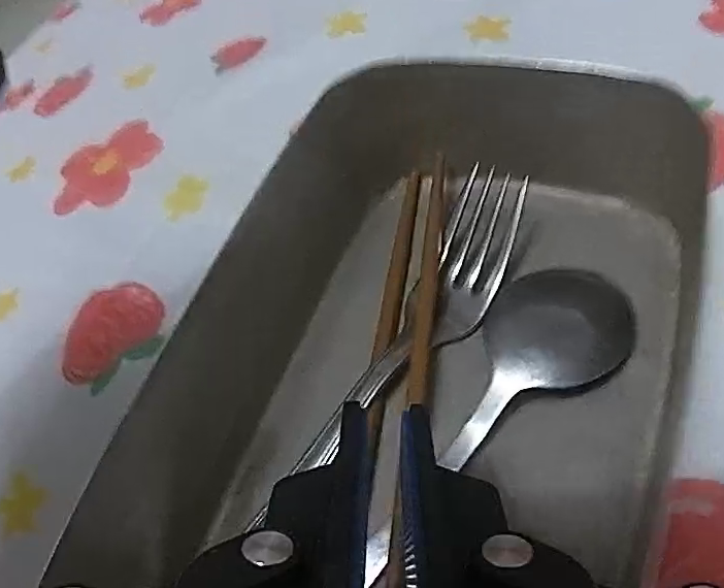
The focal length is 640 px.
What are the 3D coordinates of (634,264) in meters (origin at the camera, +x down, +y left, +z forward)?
(-0.009, -0.088, 0.192)

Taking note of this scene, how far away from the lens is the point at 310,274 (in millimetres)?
211

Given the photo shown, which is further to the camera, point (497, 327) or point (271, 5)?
point (271, 5)

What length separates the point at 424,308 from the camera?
0.195 m

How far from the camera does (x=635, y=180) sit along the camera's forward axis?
0.640ft

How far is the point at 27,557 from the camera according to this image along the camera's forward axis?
18.9cm

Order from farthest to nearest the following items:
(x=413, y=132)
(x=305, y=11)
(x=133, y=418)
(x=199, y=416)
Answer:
(x=305, y=11) > (x=413, y=132) > (x=199, y=416) > (x=133, y=418)

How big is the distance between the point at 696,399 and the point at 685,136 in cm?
7.6

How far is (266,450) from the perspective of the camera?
19.0 cm

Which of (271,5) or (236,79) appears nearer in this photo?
(236,79)

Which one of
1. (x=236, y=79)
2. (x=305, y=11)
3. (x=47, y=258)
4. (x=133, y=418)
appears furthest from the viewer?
(x=305, y=11)

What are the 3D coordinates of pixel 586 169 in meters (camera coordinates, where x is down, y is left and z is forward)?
(-0.042, -0.076, 0.204)

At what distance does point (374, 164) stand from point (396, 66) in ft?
0.130

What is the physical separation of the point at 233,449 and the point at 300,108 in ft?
0.568

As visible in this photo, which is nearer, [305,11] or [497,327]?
[497,327]

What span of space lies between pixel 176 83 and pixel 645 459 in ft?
1.026

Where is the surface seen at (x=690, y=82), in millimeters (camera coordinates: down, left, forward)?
(-91, -142, 237)

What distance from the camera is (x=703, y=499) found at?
0.480 ft

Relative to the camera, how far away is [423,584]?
0.255 ft

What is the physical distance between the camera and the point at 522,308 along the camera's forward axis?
18.9 centimetres

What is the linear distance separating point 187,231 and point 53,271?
74 millimetres

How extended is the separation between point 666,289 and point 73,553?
18.4cm

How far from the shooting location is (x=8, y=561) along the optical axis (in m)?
0.190
